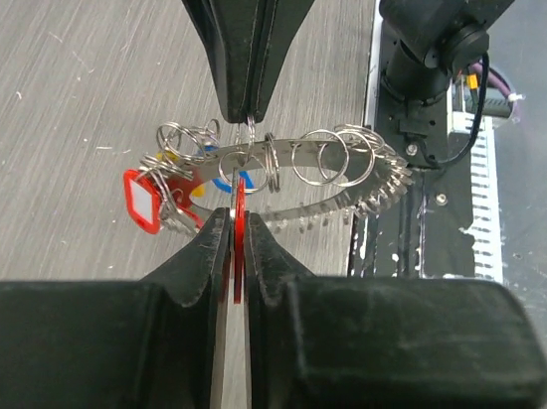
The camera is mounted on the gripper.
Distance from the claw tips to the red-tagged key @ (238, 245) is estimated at 1 inch.
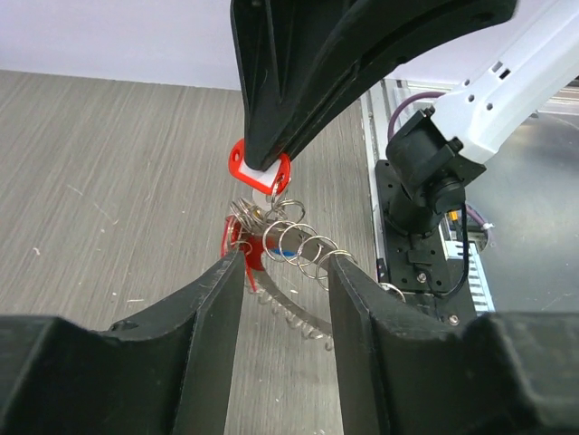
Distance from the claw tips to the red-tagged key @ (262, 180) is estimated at 2 inches.
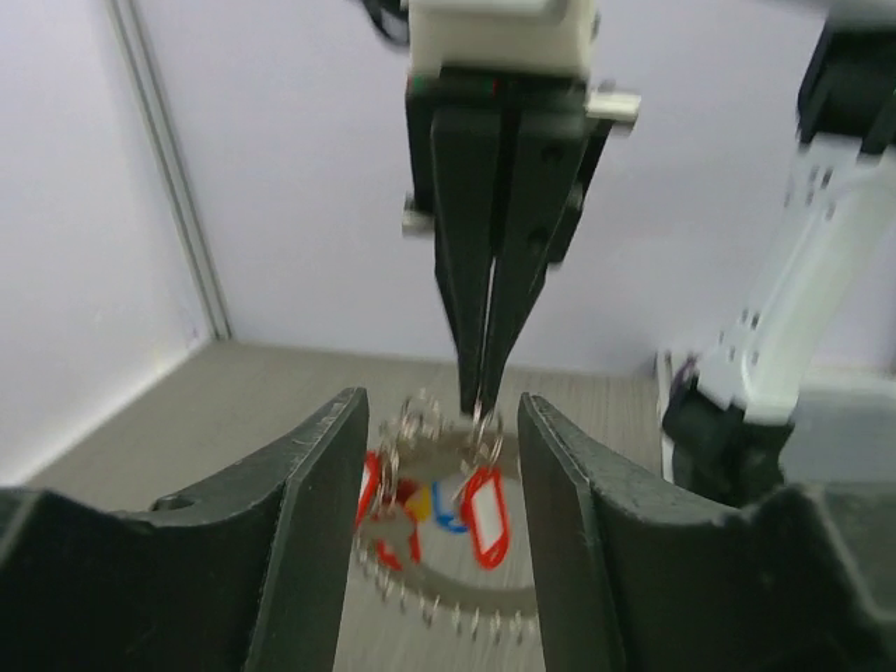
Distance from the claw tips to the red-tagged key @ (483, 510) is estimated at 4 inches.
